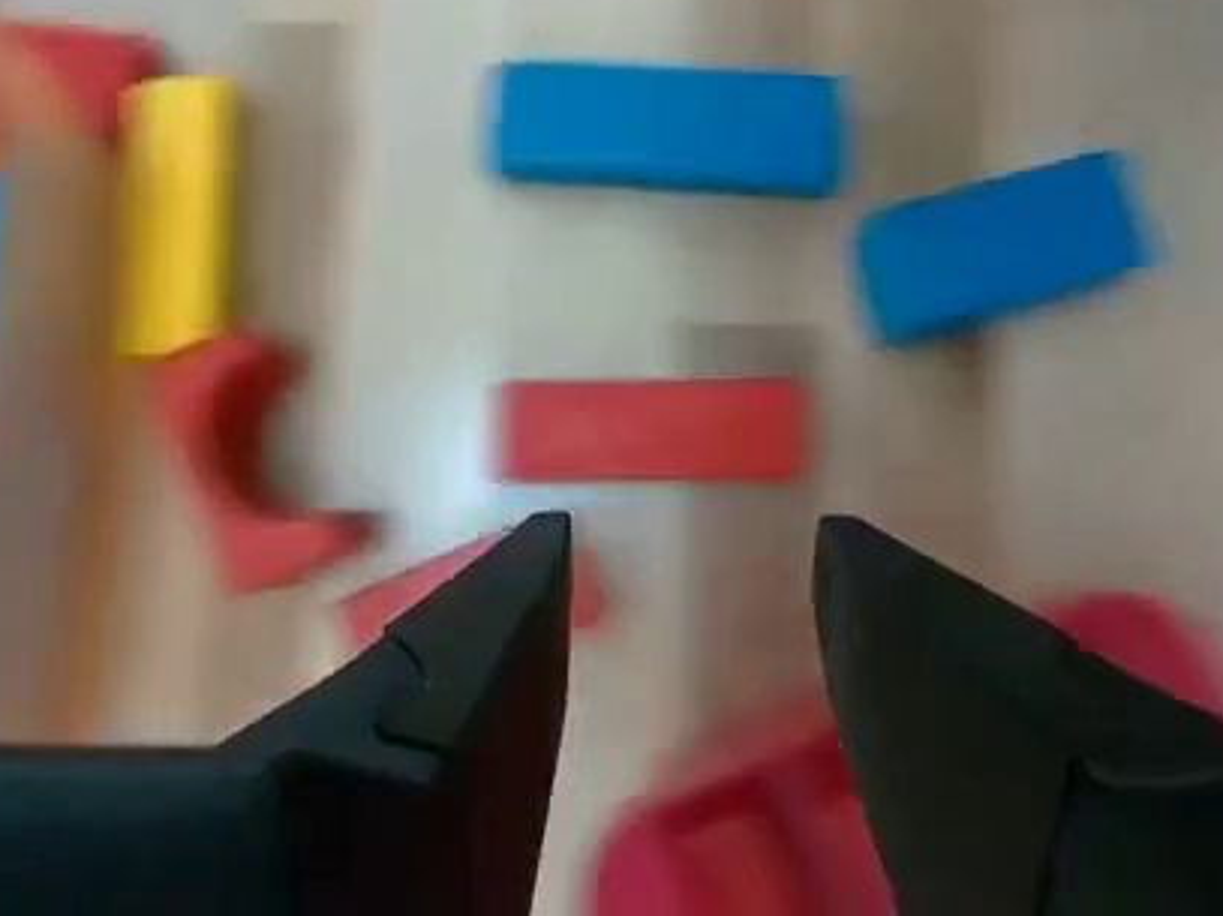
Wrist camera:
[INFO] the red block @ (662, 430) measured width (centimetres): 2.3
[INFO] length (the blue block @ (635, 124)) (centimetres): 8.7
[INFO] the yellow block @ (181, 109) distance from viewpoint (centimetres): 25.5
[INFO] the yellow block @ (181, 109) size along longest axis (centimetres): 7.4
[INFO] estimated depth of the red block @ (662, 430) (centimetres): 23.8
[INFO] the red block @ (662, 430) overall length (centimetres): 7.4
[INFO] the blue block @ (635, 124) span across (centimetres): 3.1
